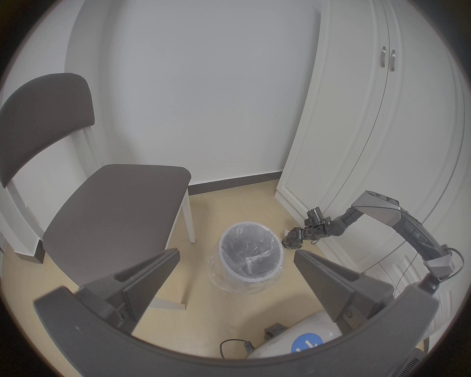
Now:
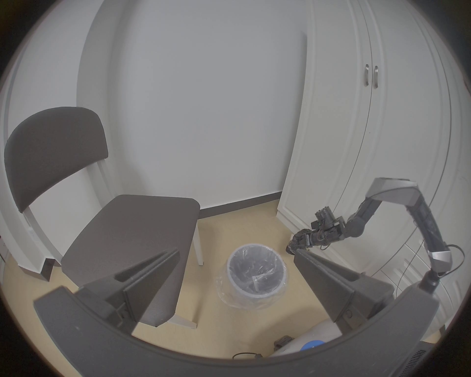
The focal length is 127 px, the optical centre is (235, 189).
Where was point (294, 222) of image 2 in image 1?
[292, 204]
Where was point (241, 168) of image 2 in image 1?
[241, 142]
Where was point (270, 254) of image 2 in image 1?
[266, 234]
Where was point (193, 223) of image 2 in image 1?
[180, 193]
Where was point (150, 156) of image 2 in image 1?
[141, 124]
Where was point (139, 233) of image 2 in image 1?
[118, 202]
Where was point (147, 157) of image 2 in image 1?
[138, 125]
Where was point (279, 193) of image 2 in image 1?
[279, 173]
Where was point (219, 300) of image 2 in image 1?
[210, 281]
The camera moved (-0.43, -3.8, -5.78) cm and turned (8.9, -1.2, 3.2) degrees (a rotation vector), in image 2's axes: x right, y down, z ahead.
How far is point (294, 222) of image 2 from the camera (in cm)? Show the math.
Match in image 1: (292, 204)
Lens distortion: small
With the camera's turn undone = (292, 204) rotated by (-8.9, 1.2, -3.2) degrees = (298, 221)
Shift in x = 298 - 294 = 4 px, too small to triangulate
Estimated depth ≈ 86.0 cm
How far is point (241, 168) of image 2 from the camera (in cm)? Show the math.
Match in image 1: (241, 142)
Lens distortion: small
With the camera's turn undone = (241, 142) rotated by (-8.9, 1.2, -3.2) degrees = (241, 163)
Shift in y = 163 - 168 = -5 px, too small to triangulate
Estimated depth ≈ 91.7 cm
